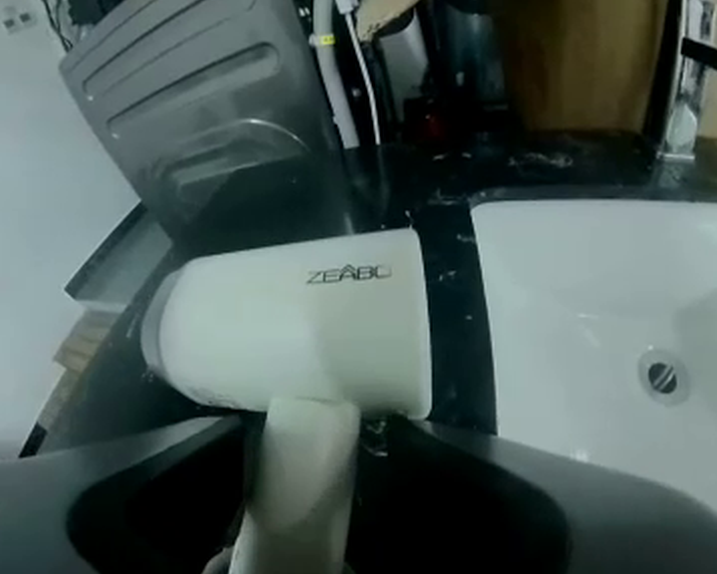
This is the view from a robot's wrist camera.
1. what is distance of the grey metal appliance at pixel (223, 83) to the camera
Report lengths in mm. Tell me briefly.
The grey metal appliance at pixel (223, 83) appears at a camera distance of 388mm.
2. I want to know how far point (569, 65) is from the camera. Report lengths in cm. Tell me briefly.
The camera is separated from point (569, 65) by 27.4cm.
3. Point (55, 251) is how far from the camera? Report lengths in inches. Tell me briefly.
In this image, the depth of point (55, 251) is roughly 47.0in.
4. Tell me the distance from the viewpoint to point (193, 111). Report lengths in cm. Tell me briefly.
Point (193, 111) is at a depth of 42.6cm.
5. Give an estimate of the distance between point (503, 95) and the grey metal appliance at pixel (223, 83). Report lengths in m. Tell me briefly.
As the crow flies, point (503, 95) to the grey metal appliance at pixel (223, 83) is 1.171m.
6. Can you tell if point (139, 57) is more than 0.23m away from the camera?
yes
